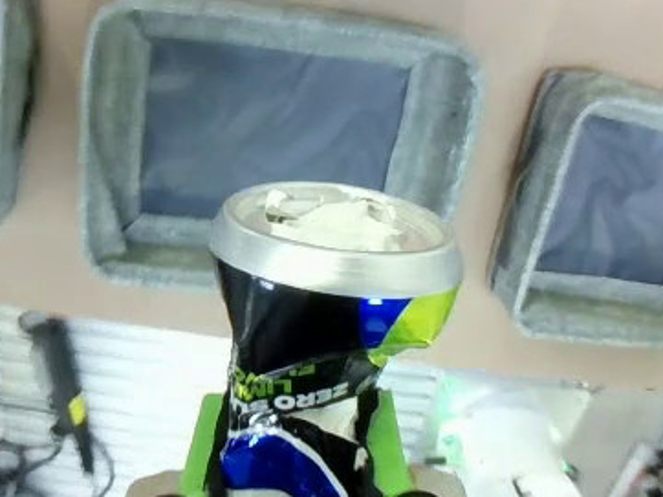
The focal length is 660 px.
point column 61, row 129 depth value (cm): 52.9
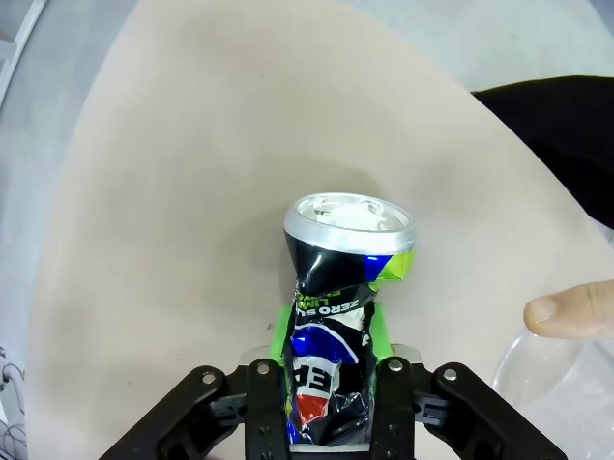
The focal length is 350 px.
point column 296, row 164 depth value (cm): 14.6
